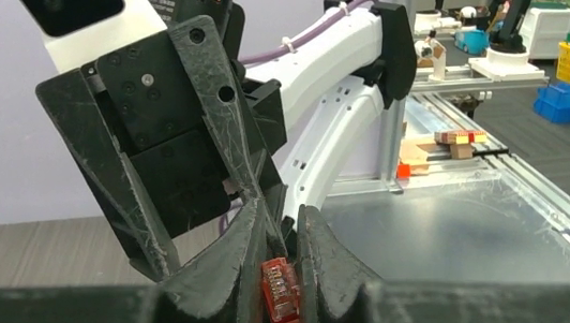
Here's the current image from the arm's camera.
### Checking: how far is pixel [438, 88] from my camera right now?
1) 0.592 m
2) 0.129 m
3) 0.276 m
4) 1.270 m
4

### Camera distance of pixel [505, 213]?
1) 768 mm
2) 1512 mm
1

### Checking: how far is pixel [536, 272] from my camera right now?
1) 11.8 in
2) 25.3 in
2

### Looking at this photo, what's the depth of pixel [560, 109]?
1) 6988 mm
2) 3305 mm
2

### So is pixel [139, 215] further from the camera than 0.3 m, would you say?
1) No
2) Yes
1

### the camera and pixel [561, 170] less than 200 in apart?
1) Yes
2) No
1

